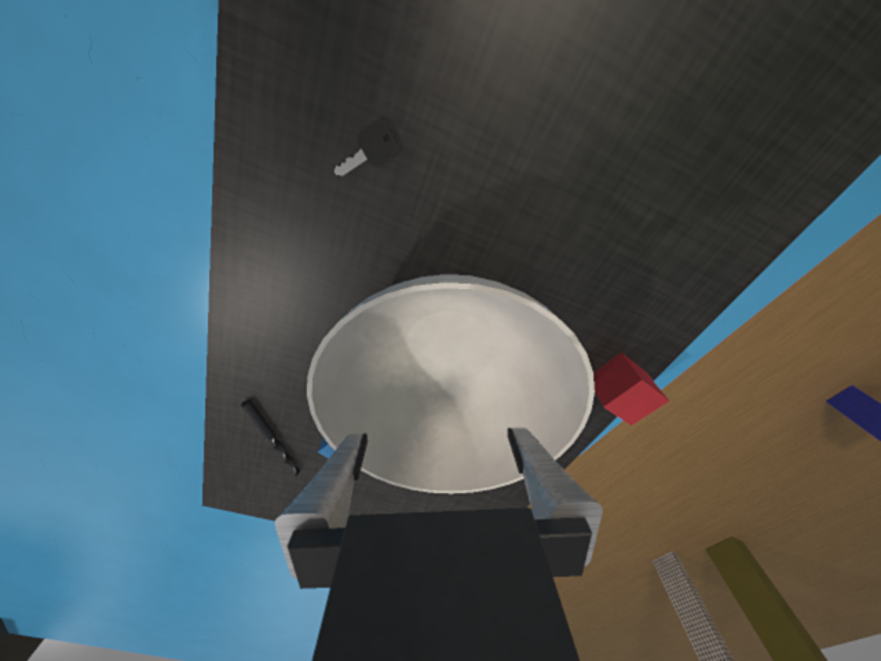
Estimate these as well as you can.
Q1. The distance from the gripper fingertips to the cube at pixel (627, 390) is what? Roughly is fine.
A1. 17 centimeters

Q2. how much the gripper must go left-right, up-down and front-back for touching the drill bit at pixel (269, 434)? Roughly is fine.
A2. 16 centimeters left, 11 centimeters down, 14 centimeters forward

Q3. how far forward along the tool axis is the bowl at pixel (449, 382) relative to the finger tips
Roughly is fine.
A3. 12 centimeters

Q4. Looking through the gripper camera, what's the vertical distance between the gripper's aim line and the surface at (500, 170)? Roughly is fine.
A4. 12 centimeters up

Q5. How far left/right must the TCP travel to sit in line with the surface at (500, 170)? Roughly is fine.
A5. 4 centimeters right

